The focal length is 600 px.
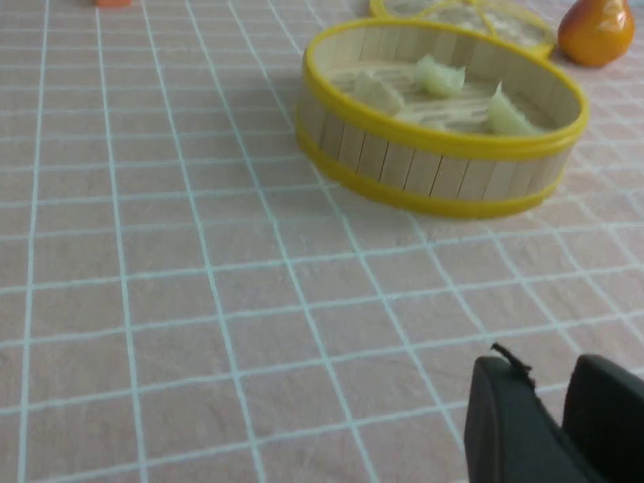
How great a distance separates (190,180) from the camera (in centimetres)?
41.8

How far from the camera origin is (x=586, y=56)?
2.268 feet

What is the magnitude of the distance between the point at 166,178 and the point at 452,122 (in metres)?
0.225

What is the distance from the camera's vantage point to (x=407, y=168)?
0.410 meters

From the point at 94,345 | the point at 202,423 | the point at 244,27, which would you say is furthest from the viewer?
the point at 244,27

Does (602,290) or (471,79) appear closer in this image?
(602,290)

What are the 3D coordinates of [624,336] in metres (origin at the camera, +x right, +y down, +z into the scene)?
(0.179, 0.056, 0.364)

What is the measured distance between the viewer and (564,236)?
0.431m

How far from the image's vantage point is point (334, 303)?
13.63 inches

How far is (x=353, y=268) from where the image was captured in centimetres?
37.2

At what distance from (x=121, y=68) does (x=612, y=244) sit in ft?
1.381

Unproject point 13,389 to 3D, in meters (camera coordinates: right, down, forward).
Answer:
(-0.141, 0.068, 0.274)

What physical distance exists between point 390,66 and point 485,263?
0.241 meters

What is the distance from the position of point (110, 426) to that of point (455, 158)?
0.862 feet

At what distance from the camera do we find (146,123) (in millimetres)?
467

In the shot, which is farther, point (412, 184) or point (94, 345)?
point (412, 184)

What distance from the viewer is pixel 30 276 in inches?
12.94

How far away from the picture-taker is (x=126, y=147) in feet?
1.434

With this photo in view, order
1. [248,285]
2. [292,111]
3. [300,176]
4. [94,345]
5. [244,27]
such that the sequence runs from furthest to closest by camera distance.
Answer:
[244,27]
[292,111]
[300,176]
[248,285]
[94,345]

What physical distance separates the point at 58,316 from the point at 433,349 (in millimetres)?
198

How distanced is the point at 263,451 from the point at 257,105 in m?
0.324

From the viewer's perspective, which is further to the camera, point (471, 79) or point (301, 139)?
point (471, 79)

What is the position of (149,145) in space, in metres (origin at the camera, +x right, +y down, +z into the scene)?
(-0.127, -0.070, 0.445)
